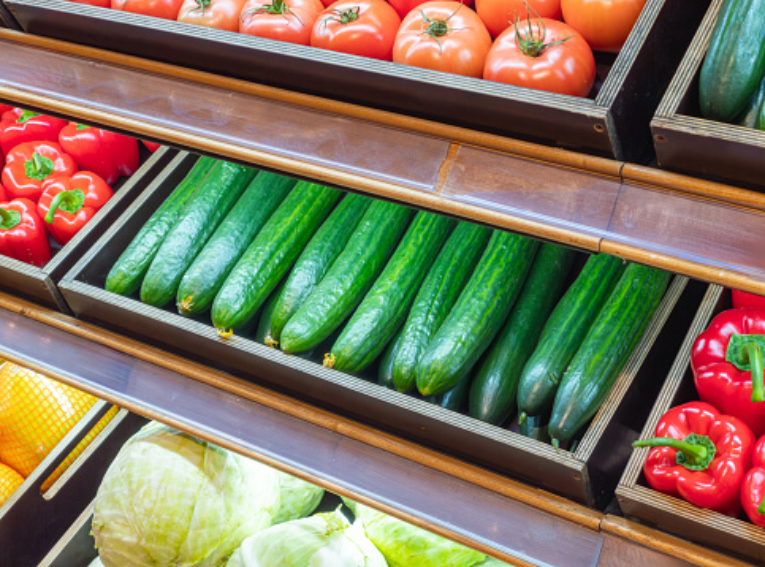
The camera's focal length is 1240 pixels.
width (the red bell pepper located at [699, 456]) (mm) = 80
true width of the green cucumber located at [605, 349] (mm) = 40
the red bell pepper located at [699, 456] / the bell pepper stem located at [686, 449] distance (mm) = 16
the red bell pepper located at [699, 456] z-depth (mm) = 957
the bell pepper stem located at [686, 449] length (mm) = 62
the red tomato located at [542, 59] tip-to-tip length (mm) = 81
